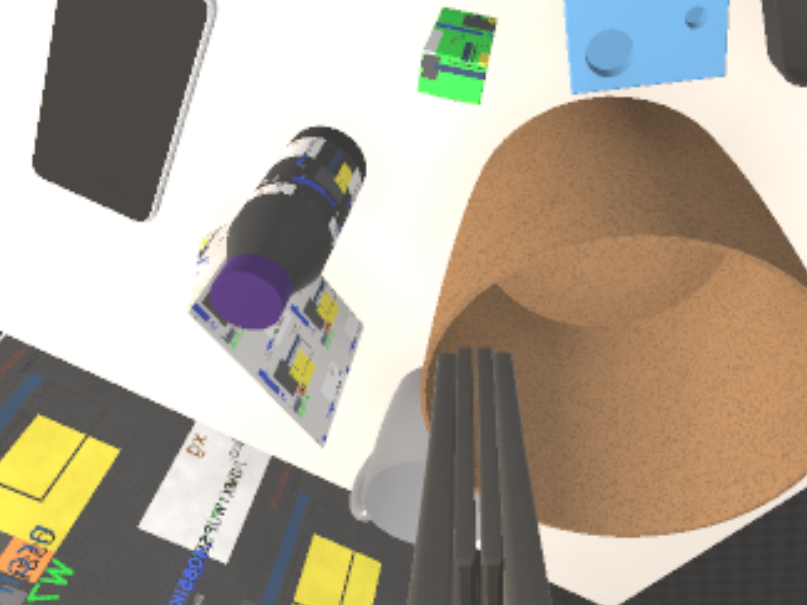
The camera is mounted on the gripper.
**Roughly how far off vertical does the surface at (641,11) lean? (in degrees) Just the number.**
90

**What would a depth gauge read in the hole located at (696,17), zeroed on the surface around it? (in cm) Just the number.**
1

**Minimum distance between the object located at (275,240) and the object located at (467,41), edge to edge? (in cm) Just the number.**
7

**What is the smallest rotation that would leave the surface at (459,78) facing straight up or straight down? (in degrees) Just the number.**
0

